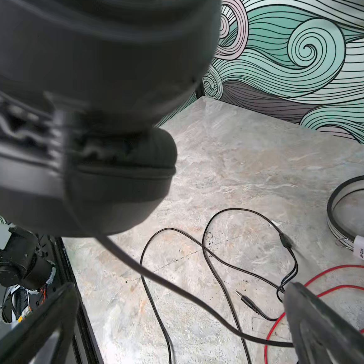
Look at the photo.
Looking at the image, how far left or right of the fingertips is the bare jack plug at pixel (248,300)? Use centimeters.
12.1 cm to the right.
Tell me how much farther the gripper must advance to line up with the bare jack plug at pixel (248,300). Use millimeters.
172 mm or so.
